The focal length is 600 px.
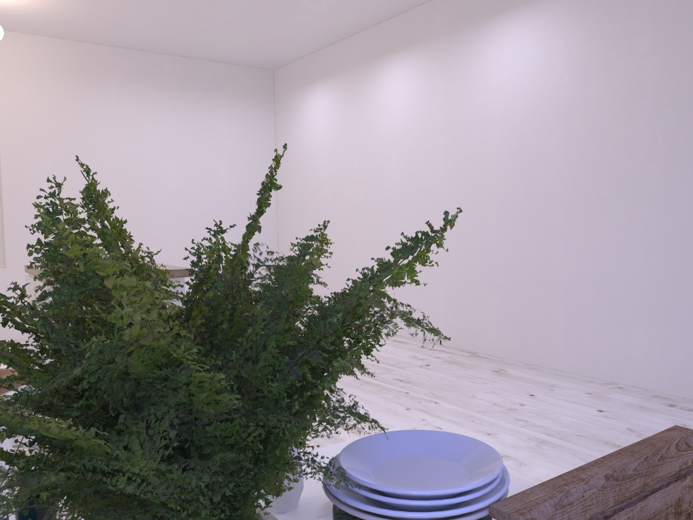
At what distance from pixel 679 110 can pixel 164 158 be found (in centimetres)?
499

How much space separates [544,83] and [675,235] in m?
1.39

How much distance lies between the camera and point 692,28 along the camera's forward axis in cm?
340

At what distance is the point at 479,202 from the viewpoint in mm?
4750

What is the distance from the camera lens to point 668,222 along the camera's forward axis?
11.7 ft

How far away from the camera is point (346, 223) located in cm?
623

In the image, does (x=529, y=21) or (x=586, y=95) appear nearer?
(x=586, y=95)

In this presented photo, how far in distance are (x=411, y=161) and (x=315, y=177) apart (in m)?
1.59

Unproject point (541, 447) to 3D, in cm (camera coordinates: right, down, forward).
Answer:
(92, 88, 283)

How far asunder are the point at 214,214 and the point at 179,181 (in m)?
0.54

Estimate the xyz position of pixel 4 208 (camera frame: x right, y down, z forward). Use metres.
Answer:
(-3.24, -0.48, 5.69)

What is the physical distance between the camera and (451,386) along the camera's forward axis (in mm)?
3876

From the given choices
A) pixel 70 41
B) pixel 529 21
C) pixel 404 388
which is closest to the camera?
pixel 404 388

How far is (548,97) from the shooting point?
4.19m

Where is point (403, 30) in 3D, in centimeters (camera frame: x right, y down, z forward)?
(51, -205, 537)

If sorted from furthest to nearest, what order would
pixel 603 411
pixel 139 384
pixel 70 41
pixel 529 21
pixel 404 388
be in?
pixel 70 41 > pixel 529 21 > pixel 404 388 > pixel 603 411 > pixel 139 384

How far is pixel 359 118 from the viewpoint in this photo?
5.96 metres

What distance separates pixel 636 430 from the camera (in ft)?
9.94

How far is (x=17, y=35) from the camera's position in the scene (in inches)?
224

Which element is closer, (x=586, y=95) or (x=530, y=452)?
(x=530, y=452)

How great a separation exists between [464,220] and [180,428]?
4.59m

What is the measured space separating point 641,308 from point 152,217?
488cm

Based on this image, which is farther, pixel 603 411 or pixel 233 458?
pixel 603 411
